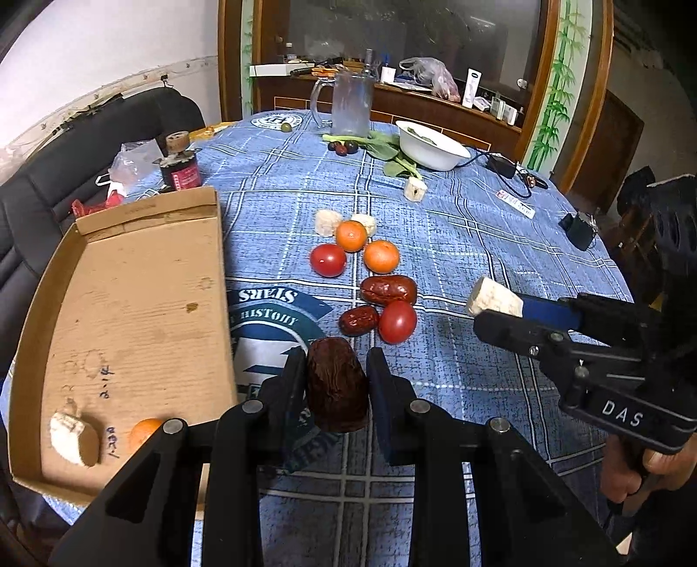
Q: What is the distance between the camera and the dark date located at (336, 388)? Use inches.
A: It's roughly 3.9 in from the lens.
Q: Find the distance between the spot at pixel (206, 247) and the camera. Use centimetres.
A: The camera is 25.3 cm from the spot at pixel (206, 247).
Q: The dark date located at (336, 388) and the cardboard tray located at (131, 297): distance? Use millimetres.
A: About 213 mm apart.
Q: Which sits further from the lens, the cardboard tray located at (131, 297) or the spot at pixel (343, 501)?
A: The cardboard tray located at (131, 297) is deeper.
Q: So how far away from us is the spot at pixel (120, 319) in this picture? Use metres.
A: Somewhere near 0.177 m.
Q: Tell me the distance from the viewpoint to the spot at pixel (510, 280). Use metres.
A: I'd estimate 0.254 m.
